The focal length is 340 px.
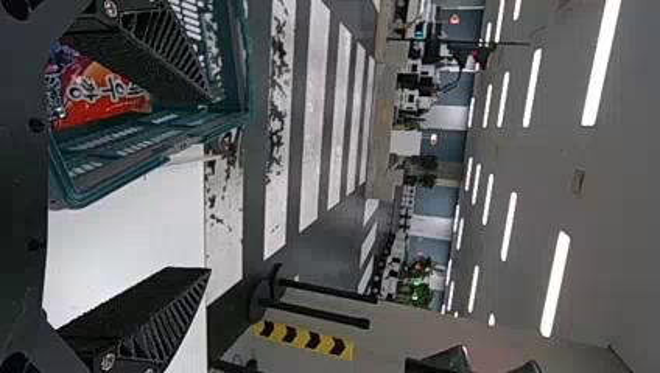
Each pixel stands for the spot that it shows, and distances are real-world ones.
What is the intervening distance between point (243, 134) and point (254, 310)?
133.3 centimetres

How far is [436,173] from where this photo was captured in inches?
574.62

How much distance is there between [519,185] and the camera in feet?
18.710

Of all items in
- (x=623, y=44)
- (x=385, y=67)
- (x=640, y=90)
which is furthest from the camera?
(x=385, y=67)

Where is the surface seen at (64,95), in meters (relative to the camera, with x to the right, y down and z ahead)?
(-0.287, -0.097, 0.362)

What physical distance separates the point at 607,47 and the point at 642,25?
0.464m

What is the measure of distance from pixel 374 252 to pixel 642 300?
7.076 meters

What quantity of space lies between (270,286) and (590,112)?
141.46 inches

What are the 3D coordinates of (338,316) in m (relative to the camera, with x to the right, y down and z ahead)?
(0.060, 0.945, 2.416)

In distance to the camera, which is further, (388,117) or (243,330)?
(388,117)

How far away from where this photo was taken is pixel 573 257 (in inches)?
133.82

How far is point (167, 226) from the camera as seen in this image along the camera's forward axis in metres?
0.576

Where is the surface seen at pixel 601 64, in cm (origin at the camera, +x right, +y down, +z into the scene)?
(266.3, -118.6, 328.0)

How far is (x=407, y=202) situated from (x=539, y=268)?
35.620 feet

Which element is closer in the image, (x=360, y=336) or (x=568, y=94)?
(x=360, y=336)

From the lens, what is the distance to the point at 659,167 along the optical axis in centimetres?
235.2

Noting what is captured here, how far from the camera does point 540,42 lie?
5432 mm

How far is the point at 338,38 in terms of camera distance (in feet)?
12.664

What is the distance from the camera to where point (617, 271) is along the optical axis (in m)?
2.654

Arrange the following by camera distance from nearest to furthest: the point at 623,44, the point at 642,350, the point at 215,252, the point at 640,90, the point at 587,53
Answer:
the point at 215,252 → the point at 642,350 → the point at 640,90 → the point at 623,44 → the point at 587,53

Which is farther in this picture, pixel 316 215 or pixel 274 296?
pixel 316 215

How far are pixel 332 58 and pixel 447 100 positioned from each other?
1163.0 centimetres

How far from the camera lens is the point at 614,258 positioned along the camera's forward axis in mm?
2720
